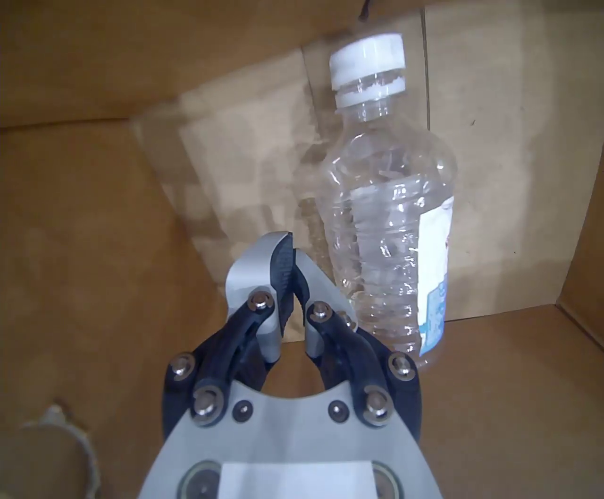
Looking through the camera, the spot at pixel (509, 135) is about 12.3 centimetres away.
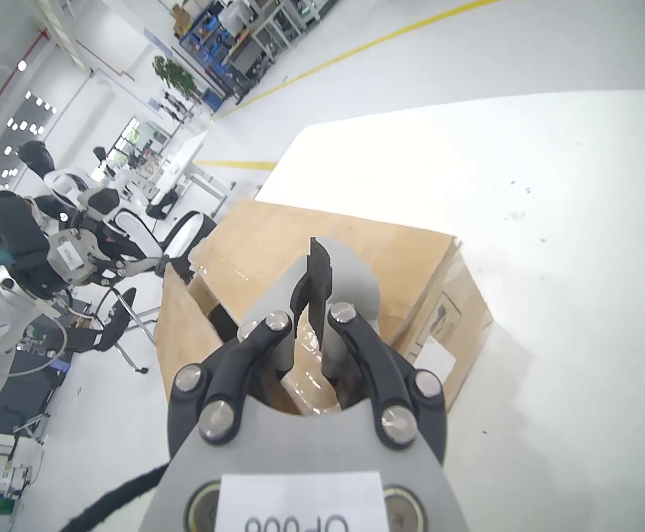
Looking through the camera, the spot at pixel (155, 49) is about 532.3 centimetres away.
